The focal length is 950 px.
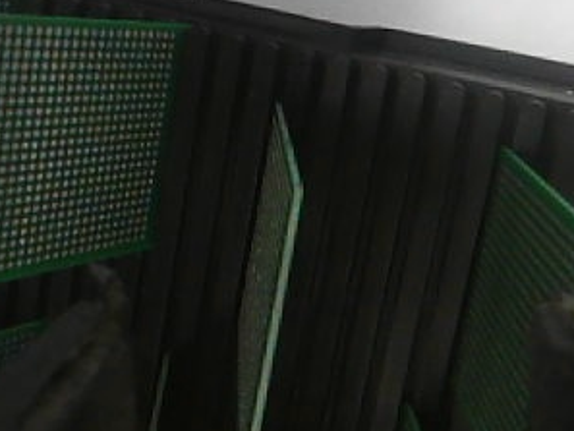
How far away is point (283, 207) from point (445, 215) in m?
0.06

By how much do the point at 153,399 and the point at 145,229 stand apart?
0.05m

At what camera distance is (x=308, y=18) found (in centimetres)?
25.3

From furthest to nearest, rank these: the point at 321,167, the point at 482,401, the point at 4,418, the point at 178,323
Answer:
the point at 178,323
the point at 321,167
the point at 482,401
the point at 4,418

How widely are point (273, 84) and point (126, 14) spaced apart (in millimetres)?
45

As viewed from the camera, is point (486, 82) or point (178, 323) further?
point (178, 323)

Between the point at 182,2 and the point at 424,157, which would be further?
the point at 182,2

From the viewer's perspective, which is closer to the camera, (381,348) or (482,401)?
(482,401)

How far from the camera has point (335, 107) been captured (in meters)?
0.23

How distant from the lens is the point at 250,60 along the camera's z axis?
0.23 meters

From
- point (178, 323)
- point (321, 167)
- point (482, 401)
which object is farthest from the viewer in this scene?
point (178, 323)

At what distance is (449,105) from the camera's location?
21.8 centimetres

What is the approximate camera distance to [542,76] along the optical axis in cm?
24.3

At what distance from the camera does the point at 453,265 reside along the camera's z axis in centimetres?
22.6

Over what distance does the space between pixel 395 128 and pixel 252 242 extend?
1.90 inches

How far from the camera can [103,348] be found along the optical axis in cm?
10.8

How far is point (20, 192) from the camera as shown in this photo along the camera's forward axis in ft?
0.70

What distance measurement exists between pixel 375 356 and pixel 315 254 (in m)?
0.03

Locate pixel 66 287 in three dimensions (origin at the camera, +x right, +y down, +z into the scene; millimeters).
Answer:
(-60, 19, 264)

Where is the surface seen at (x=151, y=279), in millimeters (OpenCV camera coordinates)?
(-36, 17, 255)

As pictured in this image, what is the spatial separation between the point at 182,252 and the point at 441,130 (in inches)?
3.00

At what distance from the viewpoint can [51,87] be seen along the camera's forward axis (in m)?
0.21

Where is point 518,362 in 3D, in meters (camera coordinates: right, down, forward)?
(0.046, 0.029, 0.190)
